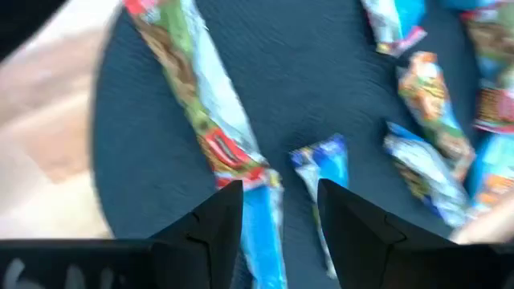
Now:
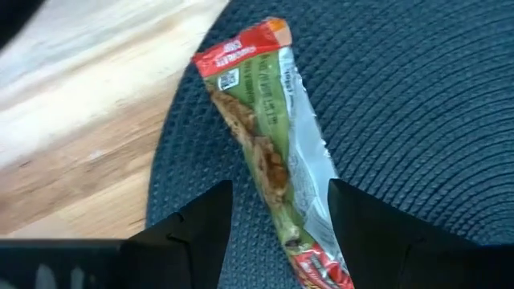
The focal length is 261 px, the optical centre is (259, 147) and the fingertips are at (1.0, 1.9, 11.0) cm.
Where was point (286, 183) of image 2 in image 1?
[196, 85]
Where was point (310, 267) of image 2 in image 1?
[216, 145]
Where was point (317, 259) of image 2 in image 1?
[220, 139]
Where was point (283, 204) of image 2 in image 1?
[195, 97]
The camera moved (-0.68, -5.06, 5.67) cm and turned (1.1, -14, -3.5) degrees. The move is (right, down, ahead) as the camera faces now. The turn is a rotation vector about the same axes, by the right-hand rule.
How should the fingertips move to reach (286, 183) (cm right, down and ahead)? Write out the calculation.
Same point in image 1: (196, 85)
Lens distortion: small
Without the rotation = (196, 85) rotated by (-1.1, 14, 3.5) degrees = (265, 90)
Parallax in y = 90 - 183 = -93 px
Pixels from centre = 90 - 147 = -57 px
Depth = (focal length * move down - pixels from centre * move ahead) / parallax = (261 * (-5.06) - (-57) * 5.67) / (-93) = (-1320.66 - (-323.19)) / (-93) = -997.47 / (-93) = 10.7 cm
Right of the camera = (x - centre x) * depth / focal length = (286 - 259) * 10.7 / 261 = 1.1 cm
Down from the camera = (y - centre y) * depth / focal length = (183 - 147) * 10.7 / 261 = 1.5 cm
From the fingertips = (right, down, depth) - fingertips = (1.1, 1.5, 10.7) - (1.0, 1.9, 11.0) = (0.1, -0.4, -0.3) cm
Between the fingers? yes
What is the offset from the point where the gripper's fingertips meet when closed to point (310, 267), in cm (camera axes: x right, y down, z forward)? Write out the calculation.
Same point in image 1: (216, 145)
Lens distortion: small
Without the rotation = (216, 145) rotated by (-1.1, 14, 3.5) degrees = (280, 149)
Parallax in y = 149 - 267 = -118 px
Pixels from centre = 149 - 147 = 2 px
Depth = (focal length * move down - pixels from centre * move ahead) / parallax = (261 * (-5.06) - 2 * 5.67) / (-118) = (-1320.66 - 11.34) / (-118) = -1332 / (-118) = 11.3 cm
Right of the camera = (x - centre x) * depth / focal length = (310 - 259) * 11.3 / 261 = 2.2 cm
Down from the camera = (y - centre y) * depth / focal length = (267 - 147) * 11.3 / 261 = 5.2 cm
From the fingertips = (right, down, depth) - fingertips = (2.2, 5.2, 11.3) - (1.0, 1.9, 11.0) = (1.2, 3.3, 0.3) cm
Between the fingers? no
